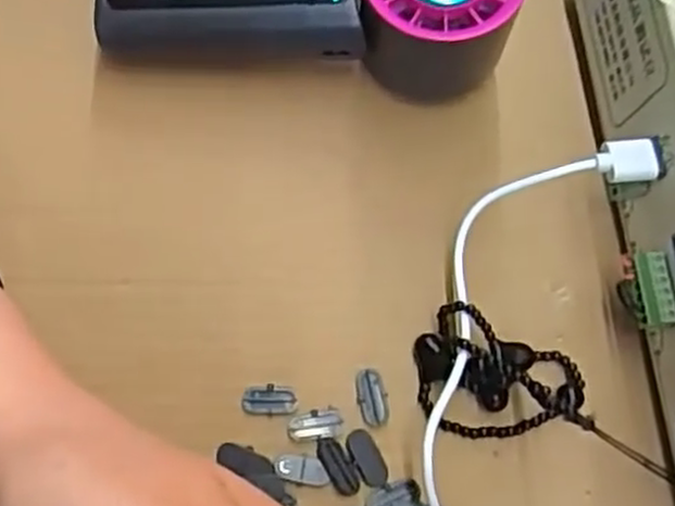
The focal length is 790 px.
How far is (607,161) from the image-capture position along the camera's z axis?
280 millimetres

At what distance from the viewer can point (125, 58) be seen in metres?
0.297

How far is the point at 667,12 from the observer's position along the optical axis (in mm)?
273

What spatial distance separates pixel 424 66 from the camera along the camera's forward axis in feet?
0.990

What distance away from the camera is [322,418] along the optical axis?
0.281m

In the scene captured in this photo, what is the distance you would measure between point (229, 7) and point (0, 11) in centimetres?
10.3

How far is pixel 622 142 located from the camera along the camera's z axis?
0.914 feet

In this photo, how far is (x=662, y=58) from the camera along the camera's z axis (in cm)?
27.6

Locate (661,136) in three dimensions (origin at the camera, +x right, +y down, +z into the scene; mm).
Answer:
(106, -39, 274)

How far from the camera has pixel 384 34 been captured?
0.293m

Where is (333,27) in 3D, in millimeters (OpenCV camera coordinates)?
(-2, -83, 289)

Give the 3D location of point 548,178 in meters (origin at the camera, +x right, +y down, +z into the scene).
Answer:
(0.073, -0.027, 0.289)

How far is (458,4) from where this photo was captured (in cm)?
27.5
